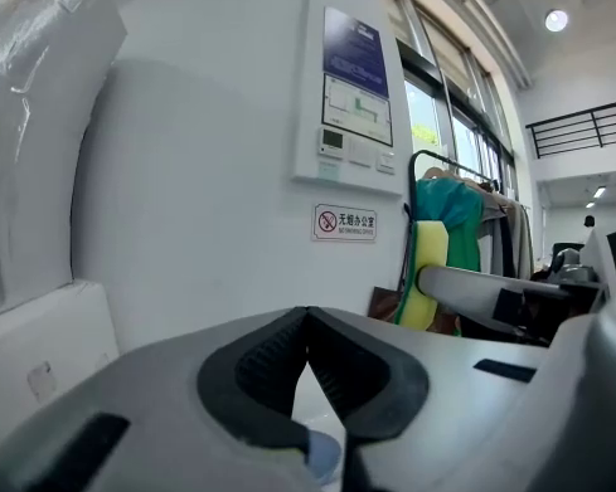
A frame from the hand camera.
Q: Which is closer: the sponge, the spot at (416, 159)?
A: The sponge.
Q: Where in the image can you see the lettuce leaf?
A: Lettuce leaf not visible.
